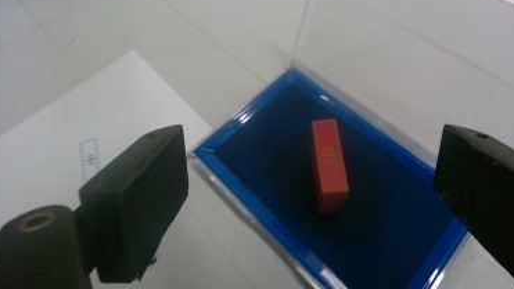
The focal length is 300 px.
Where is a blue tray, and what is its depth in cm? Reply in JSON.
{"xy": [387, 244], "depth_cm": 14.2}
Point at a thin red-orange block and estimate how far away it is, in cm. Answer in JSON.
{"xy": [331, 183], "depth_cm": 11.7}
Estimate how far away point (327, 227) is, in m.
0.15
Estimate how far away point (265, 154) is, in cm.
16.8
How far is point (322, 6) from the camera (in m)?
0.24
